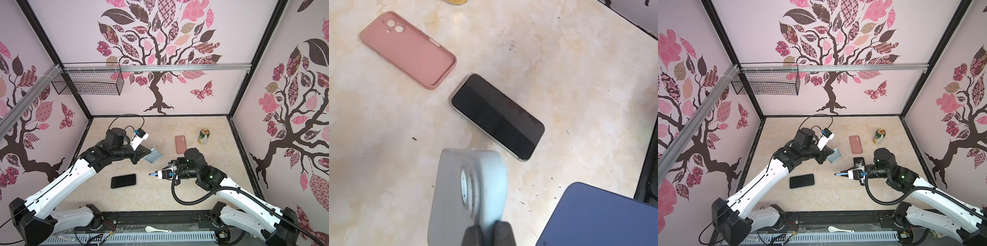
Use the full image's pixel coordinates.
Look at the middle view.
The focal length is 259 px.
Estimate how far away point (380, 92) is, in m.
0.390
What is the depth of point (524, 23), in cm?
52.5
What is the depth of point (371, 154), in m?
0.347
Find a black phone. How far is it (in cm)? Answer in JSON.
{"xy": [497, 116], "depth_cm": 40.7}
